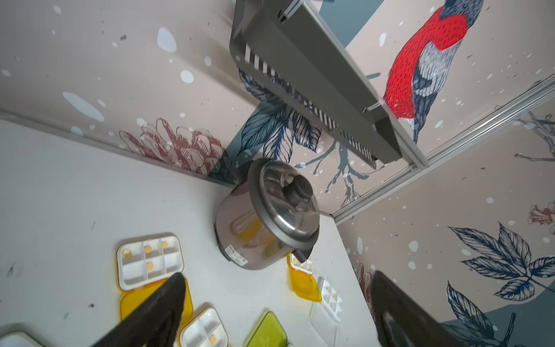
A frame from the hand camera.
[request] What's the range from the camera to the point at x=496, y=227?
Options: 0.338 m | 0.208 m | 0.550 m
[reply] 0.550 m
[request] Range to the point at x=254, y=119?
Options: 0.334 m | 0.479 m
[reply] 0.479 m
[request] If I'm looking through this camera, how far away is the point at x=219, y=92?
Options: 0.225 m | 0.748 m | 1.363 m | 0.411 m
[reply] 0.411 m
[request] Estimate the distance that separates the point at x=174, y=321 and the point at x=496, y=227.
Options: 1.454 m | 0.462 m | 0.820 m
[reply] 0.820 m
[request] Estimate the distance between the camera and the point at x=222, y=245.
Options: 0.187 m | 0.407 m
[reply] 0.407 m
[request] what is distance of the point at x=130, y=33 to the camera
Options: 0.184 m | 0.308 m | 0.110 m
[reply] 0.308 m
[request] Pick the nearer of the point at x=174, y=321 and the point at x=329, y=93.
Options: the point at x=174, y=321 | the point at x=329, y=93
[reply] the point at x=174, y=321
